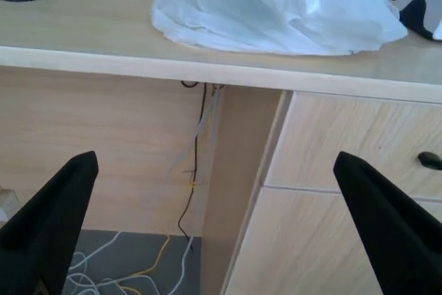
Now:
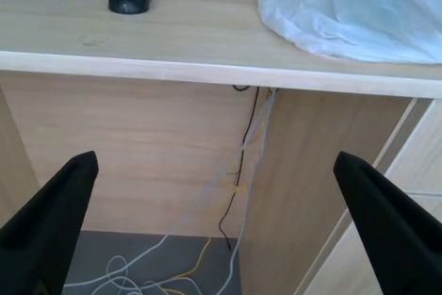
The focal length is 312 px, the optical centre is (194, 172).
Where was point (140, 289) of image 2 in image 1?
[97, 286]
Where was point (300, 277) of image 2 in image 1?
[224, 274]
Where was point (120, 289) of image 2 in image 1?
[76, 286]
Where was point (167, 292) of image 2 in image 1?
[123, 290]
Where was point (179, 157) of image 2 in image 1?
[134, 154]
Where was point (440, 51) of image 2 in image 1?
[293, 41]
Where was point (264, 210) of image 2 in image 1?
[212, 208]
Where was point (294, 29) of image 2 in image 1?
[162, 18]
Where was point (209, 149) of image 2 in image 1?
[163, 146]
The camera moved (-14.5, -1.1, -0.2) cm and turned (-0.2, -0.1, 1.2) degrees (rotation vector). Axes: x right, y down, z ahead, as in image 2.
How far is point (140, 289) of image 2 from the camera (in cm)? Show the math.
Match in image 1: (97, 286)
Lens distortion: small
Corrected for the turn = (97, 286) rotated by (0.2, 0.1, -1.2) degrees = (100, 287)
Disparity in x = 100 - 140 = -40 px
Pixels from centre = 100 - 194 = -94 px
Depth = (focal length · move right - pixels from centre · move ahead) / disparity = (312 · (-14.5) - (-94) · (-0.2)) / (-40) = (-4524 - 18.8) / (-40) = -4542.8 / (-40) = 113.6 cm
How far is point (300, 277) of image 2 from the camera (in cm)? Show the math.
Match in image 1: (224, 274)
Lens distortion: small
Corrected for the turn = (224, 274) rotated by (0.2, 0.1, -1.2) degrees = (227, 272)
Disparity in x = 227 - 300 = -73 px
Pixels from centre = 227 - 194 = 33 px
Depth = (focal length · move right - pixels from centre · move ahead) / disparity = (312 · (-14.5) - 33 · (-0.2)) / (-73) = (-4524 - (-6.6)) / (-73) = -4517.4 / (-73) = 61.9 cm
